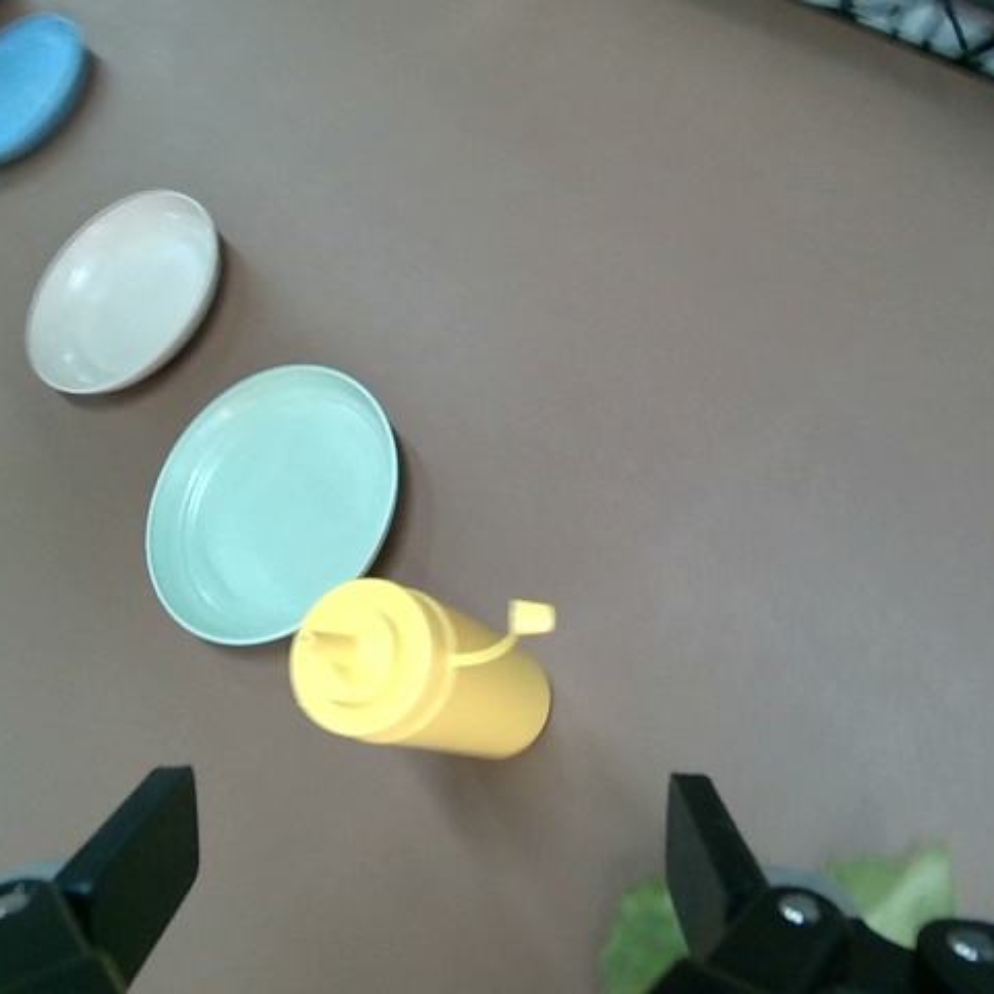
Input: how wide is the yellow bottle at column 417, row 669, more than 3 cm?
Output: yes
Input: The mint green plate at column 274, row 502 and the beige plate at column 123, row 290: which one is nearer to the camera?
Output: mint green plate
